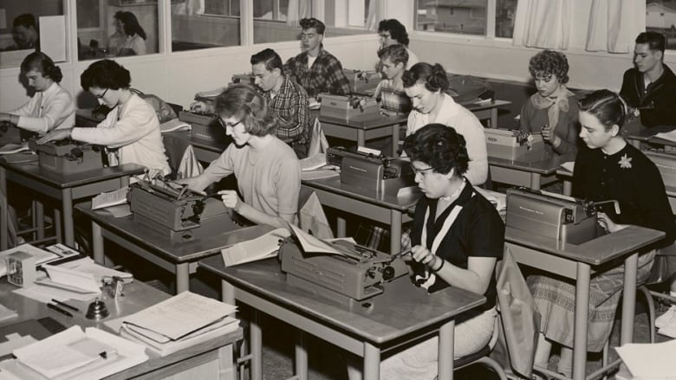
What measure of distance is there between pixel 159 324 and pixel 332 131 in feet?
11.9

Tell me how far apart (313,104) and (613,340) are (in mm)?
3201

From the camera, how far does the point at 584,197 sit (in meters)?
4.10

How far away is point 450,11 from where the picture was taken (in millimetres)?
9188

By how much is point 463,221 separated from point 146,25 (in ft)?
16.8

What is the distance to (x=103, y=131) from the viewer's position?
15.8 ft

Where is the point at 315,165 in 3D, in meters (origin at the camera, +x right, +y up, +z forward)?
(-0.13, 0.14, 4.88)

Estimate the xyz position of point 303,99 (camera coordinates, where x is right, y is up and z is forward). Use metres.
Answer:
(-0.23, 0.60, 5.69)

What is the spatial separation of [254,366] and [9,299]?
40.4 inches

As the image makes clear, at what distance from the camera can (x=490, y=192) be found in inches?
161

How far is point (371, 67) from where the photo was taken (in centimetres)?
939

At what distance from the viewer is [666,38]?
7.59m

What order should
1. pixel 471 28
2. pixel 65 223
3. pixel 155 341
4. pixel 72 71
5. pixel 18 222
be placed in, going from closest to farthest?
pixel 155 341, pixel 65 223, pixel 18 222, pixel 72 71, pixel 471 28

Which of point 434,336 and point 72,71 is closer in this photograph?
point 434,336

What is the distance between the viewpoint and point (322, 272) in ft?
9.50

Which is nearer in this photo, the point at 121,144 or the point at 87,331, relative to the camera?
the point at 87,331

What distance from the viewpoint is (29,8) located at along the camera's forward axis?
6793mm

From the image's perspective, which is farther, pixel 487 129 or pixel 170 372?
pixel 487 129

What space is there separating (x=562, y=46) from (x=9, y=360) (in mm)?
6651

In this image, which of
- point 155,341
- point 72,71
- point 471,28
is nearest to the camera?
point 155,341

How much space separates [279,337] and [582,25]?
508cm

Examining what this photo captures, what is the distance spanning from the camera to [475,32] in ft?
29.5

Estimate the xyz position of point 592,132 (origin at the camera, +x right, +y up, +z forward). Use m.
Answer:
(1.15, 0.26, 3.87)
